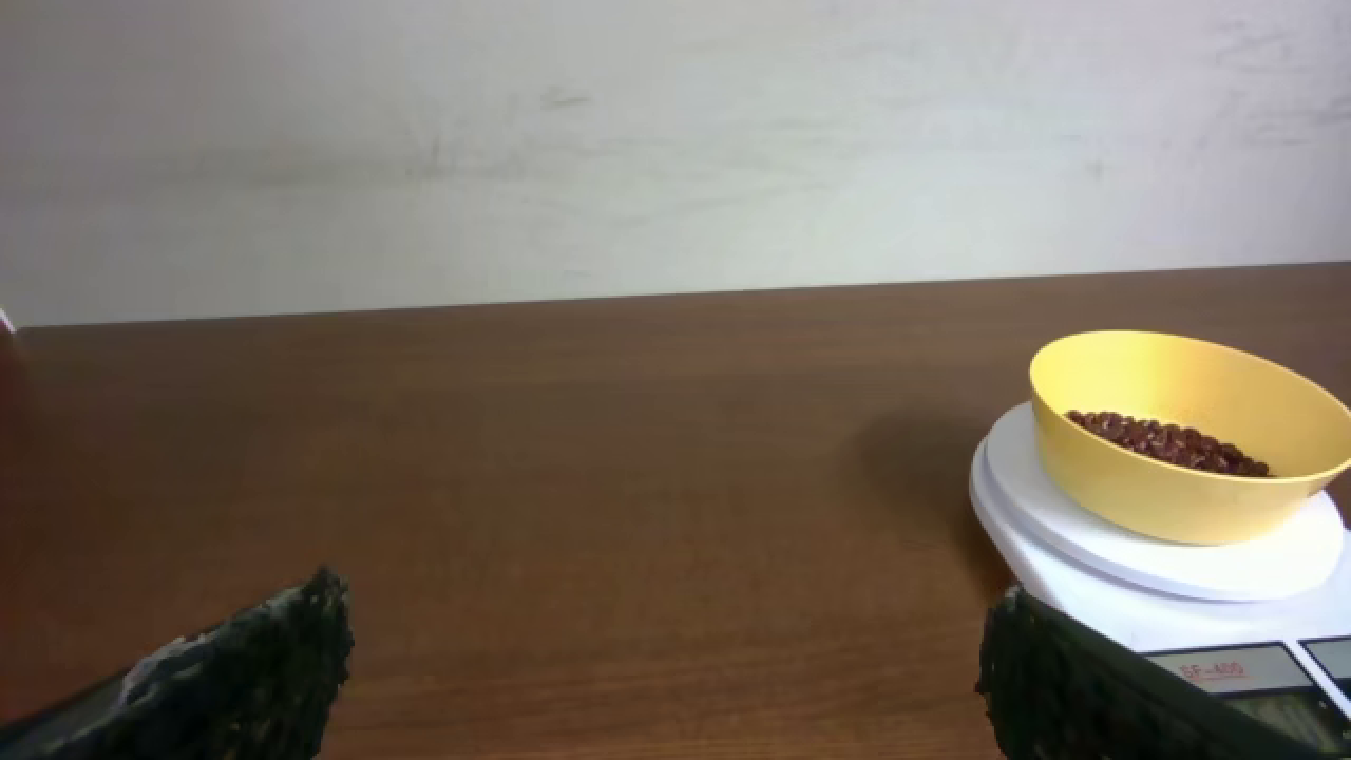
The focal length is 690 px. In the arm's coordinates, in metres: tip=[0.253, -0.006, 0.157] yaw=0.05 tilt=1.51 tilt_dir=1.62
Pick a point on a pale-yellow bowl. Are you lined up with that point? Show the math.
Pale-yellow bowl: at (1170, 378)
Going straight down, the gripper lands: below the picture
Offset right in the picture: about 0.247 m
Offset up in the picture: about 0.235 m
Picture right, in the arm's axes = (cos(yaw), sin(yaw)) = (cos(0.05), sin(0.05)) = (0.999, 0.050)
Picture up, in the arm's axes = (-sin(yaw), cos(yaw)) = (-0.050, 0.999)
Move = offset right * picture right + offset up * picture up = 0.247 * (0.999, 0.050) + 0.235 * (-0.050, 0.999) = (0.235, 0.247) m
New position = tip + move = (0.253, -0.006) + (0.235, 0.247) = (0.488, 0.241) m
Length of the move = sqrt(0.235^2 + 0.247^2) = 0.341 m
Lined up (within 0.02 m)? 0.341 >= 0.02, so no
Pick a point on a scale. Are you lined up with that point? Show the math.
Scale: at (1231, 611)
Going straight down, the gripper lands: below the picture
Offset right in the picture: about 0.218 m
Offset up in the picture: about 0.125 m
Picture right, in the arm's axes = (cos(yaw), sin(yaw)) = (cos(0.05), sin(0.05)) = (0.999, 0.050)
Picture up, in the arm's axes = (-sin(yaw), cos(yaw)) = (-0.050, 0.999)
Move = offset right * picture right + offset up * picture up = 0.218 * (0.999, 0.050) + 0.125 * (-0.050, 0.999) = (0.212, 0.136) m
New position = tip + move = (0.253, -0.006) + (0.212, 0.136) = (0.465, 0.130) m
Length of the move = sqrt(0.212^2 + 0.136^2) = 0.252 m
Lined up (within 0.02 m)? 0.252 >= 0.02, so no
